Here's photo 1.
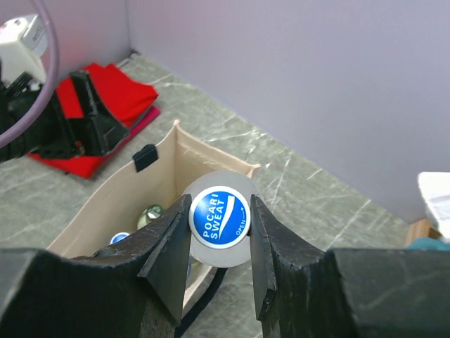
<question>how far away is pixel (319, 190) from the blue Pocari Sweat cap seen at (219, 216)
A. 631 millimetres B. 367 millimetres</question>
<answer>A</answer>
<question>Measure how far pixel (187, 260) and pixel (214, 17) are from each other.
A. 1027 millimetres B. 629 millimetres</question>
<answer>B</answer>
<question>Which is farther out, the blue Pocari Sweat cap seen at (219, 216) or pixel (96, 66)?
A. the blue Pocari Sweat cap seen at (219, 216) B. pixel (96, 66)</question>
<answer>B</answer>
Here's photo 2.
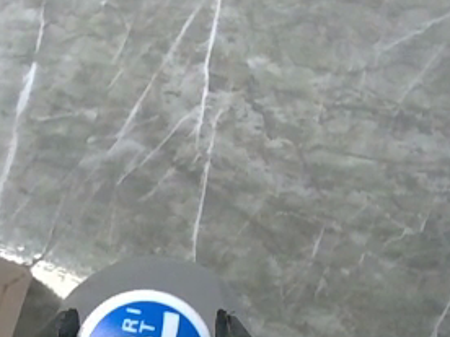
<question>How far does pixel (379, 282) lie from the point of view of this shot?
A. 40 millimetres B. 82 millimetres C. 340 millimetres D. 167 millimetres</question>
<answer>C</answer>
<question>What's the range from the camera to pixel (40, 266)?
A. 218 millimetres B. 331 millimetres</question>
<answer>B</answer>
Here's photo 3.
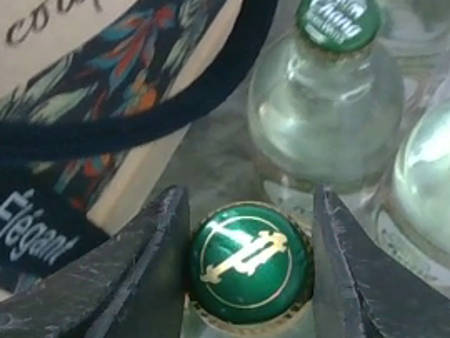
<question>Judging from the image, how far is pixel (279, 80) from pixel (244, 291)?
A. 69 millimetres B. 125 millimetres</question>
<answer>B</answer>
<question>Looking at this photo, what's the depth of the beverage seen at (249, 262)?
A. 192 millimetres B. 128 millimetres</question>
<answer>B</answer>
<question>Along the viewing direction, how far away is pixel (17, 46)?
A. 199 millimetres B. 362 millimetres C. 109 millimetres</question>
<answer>A</answer>
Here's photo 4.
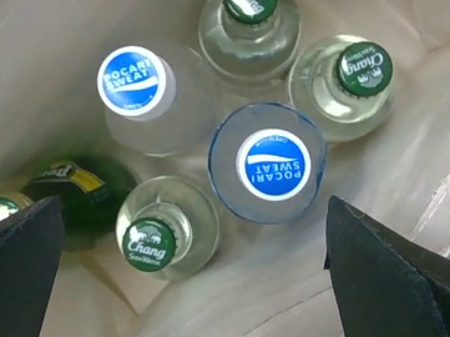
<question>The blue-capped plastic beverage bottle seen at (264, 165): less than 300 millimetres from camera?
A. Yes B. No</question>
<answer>A</answer>
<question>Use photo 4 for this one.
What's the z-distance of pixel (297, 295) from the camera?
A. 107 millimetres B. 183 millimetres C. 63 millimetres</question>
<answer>B</answer>
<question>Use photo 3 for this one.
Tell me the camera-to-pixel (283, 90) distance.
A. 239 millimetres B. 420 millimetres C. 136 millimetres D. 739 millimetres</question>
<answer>A</answer>
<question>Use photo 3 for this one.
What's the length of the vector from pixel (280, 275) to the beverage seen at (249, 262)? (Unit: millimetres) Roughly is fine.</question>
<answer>7 millimetres</answer>
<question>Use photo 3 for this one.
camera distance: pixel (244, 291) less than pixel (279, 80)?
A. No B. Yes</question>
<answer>B</answer>
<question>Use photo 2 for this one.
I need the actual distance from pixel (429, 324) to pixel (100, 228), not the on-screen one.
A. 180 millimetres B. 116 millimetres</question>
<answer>A</answer>
